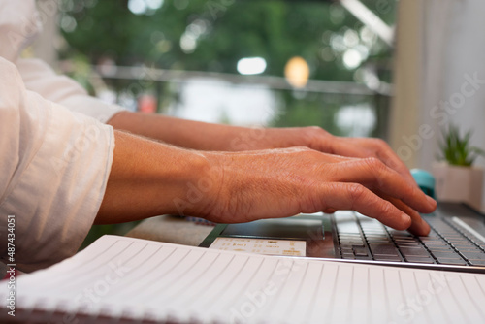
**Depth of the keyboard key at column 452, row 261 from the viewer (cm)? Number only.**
46.5

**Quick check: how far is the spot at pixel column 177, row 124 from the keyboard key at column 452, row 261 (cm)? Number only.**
30.9

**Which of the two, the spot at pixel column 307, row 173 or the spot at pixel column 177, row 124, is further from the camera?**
spot at pixel column 177, row 124

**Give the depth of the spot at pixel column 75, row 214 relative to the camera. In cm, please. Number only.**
44.6

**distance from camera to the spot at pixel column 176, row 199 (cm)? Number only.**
48.7

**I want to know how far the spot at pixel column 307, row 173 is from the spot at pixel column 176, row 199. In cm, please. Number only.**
10.1

